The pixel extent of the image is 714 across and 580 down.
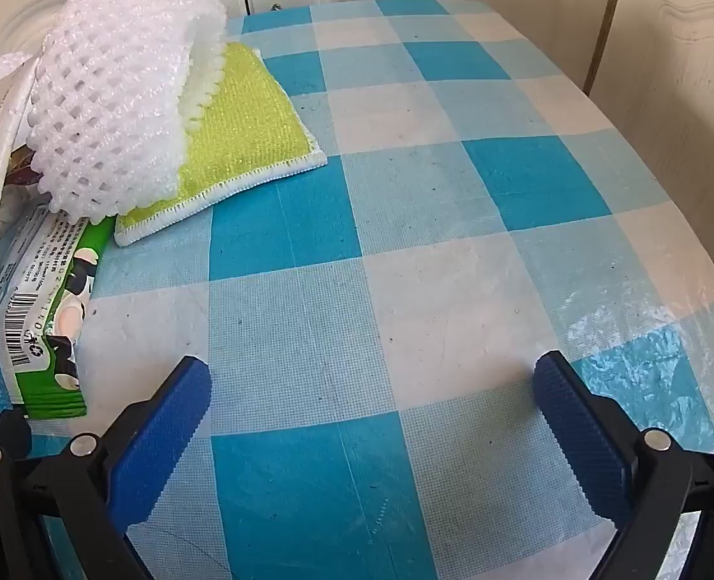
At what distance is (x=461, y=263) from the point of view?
136 mm

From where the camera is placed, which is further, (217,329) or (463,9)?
(463,9)

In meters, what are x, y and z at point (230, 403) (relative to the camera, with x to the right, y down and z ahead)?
(-0.039, 0.035, 0.114)

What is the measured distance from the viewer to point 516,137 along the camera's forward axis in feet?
0.561

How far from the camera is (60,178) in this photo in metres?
0.101

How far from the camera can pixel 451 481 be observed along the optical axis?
0.100 m

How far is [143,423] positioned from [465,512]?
0.086 m

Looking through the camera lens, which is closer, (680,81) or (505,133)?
(505,133)

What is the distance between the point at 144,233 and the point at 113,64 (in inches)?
2.83

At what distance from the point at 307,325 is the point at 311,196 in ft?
0.185

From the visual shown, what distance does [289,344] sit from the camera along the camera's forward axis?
0.405ft

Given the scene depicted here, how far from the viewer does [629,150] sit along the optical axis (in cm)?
16.7

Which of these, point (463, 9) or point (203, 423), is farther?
point (463, 9)

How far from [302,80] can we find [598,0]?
0.389 metres

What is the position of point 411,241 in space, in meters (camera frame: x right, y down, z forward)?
(0.020, -0.018, 0.142)

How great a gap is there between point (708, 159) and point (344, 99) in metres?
0.366

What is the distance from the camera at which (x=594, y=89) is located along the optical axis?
39.6cm

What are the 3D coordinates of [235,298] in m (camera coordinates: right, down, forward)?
(-0.042, 0.003, 0.132)

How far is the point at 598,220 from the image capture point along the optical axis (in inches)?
5.65

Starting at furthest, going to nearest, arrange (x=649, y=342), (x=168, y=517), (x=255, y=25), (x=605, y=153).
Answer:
(x=255, y=25), (x=605, y=153), (x=649, y=342), (x=168, y=517)

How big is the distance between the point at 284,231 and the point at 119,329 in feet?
0.244

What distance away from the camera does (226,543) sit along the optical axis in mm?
92

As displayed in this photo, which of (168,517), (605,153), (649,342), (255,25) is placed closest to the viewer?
(168,517)
